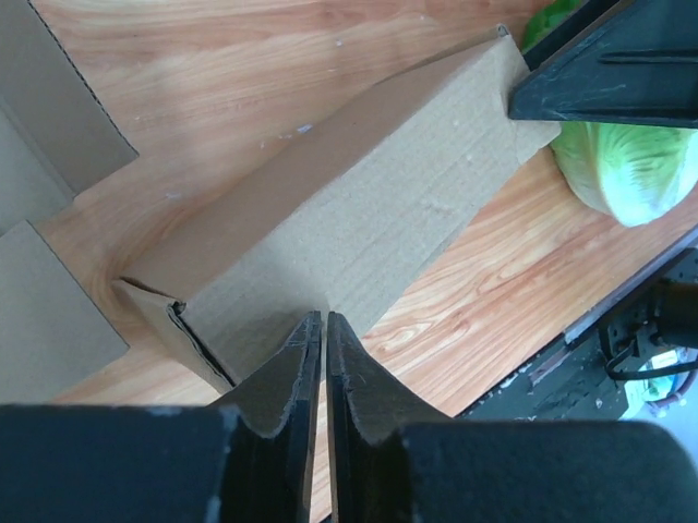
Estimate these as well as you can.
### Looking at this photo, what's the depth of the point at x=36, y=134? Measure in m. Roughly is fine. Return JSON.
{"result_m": 0.18}

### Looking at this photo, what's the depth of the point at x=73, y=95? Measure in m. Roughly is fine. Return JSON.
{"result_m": 0.14}

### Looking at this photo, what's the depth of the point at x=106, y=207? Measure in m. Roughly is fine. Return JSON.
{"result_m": 0.20}

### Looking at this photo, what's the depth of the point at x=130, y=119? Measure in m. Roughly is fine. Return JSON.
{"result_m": 0.20}

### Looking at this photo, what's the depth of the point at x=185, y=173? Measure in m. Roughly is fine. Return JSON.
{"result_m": 0.21}

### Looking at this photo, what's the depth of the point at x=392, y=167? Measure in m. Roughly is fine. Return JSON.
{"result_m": 0.17}

